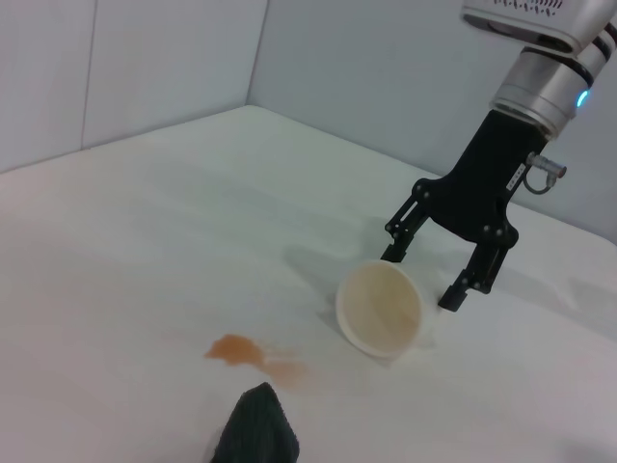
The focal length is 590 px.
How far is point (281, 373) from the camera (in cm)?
40.1
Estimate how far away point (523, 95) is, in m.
0.450
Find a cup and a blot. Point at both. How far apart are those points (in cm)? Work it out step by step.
Cup: pixel (387, 311), depth ~ 47.8 cm
Blot: pixel (236, 349), depth ~ 41.0 cm
Gap across the image ~ 11.6 cm
Depth gap = 47.8 - 41.0 = 6.8 cm
Total distance = sqrt(gap across the image**2 + depth gap**2) = sqrt(11.6**2 + 6.8**2) = 13.4 cm
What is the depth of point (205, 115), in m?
0.847
